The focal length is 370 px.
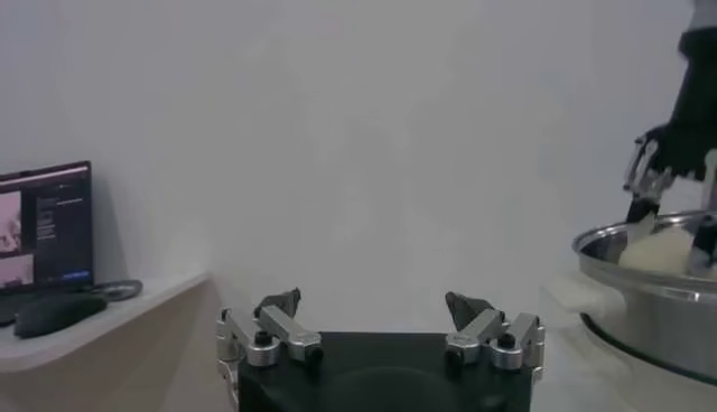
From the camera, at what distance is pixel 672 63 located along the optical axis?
607 millimetres

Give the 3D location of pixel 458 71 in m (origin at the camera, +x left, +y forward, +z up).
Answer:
(-0.176, 0.656, 0.243)

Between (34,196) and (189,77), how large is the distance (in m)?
0.403

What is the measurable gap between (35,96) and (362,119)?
0.689 m

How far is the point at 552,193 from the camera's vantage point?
0.651 m

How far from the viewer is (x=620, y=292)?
0.991 ft

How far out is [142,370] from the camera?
0.791 meters

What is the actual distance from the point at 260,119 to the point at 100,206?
0.396m

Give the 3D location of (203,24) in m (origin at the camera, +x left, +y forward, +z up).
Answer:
(0.303, 0.705, 0.353)

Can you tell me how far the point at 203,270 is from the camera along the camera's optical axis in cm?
75.1

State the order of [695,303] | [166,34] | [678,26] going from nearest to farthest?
1. [695,303]
2. [678,26]
3. [166,34]

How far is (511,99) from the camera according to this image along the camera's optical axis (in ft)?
2.124

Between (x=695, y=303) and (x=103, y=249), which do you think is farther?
(x=103, y=249)

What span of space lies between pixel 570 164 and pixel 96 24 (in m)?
0.948

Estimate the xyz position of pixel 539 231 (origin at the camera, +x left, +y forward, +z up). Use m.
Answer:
(-0.322, 0.661, -0.043)

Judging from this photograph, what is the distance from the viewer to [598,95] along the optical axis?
2.059 ft

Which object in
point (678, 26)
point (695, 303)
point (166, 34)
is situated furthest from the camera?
point (166, 34)

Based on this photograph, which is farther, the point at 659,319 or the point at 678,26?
the point at 678,26

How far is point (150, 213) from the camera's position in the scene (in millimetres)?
754

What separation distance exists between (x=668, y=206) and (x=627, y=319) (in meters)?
0.459

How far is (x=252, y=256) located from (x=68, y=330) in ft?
1.038

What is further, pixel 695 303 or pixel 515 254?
pixel 515 254

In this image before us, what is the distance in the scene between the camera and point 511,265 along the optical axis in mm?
672
